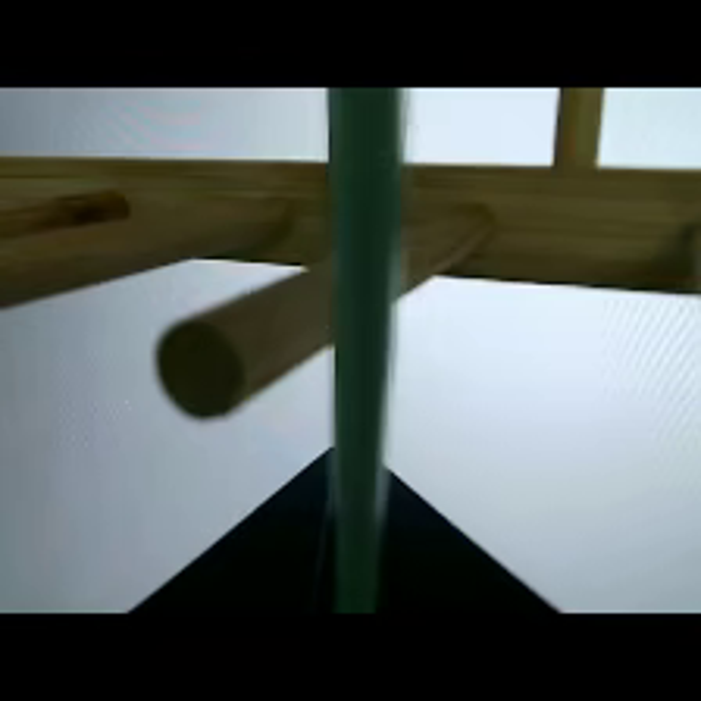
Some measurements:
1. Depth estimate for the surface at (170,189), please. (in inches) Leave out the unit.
6.9
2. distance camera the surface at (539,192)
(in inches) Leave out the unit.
5.4
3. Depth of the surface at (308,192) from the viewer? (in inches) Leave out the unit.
6.3
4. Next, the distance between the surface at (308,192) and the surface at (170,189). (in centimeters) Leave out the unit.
3.6
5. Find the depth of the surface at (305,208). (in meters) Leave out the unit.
0.161
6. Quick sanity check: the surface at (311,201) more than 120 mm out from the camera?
Yes.
